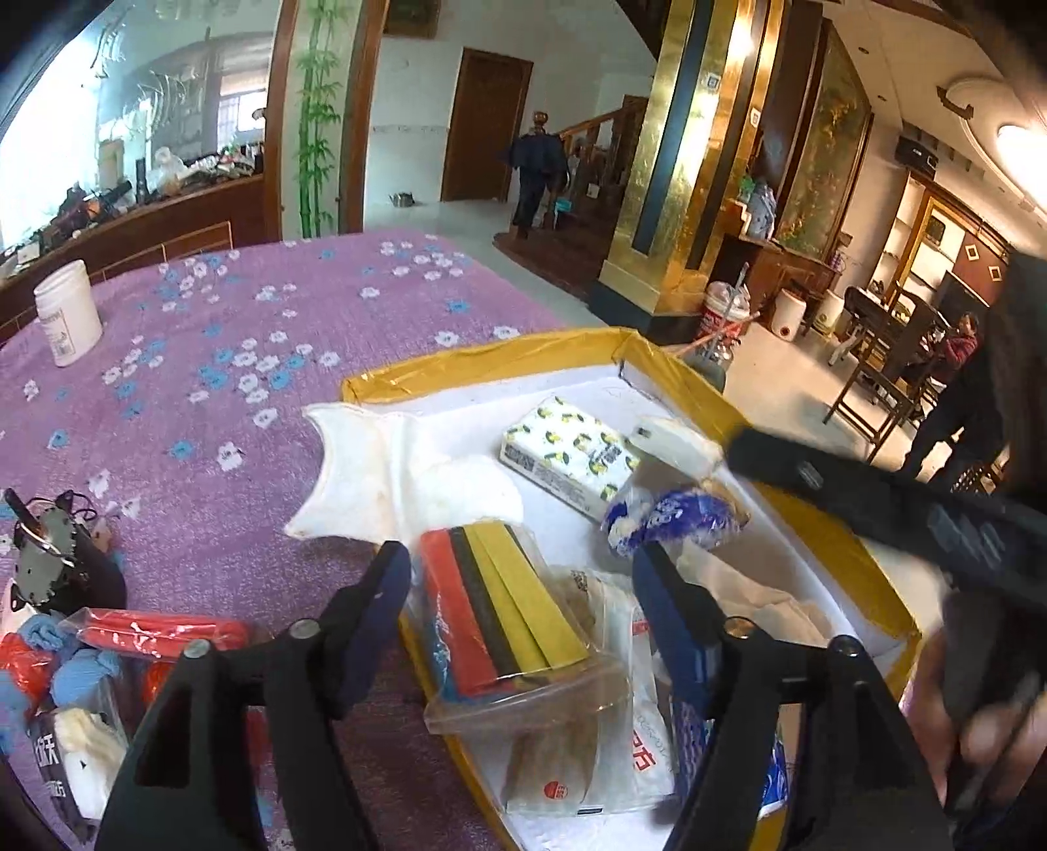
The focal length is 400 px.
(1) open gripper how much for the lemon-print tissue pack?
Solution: 7.0 centimetres
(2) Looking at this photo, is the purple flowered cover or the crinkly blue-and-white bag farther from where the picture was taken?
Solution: the purple flowered cover
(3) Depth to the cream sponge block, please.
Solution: 22.7 centimetres
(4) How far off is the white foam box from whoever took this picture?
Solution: 27.1 centimetres
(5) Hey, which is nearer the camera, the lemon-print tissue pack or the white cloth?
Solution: the white cloth
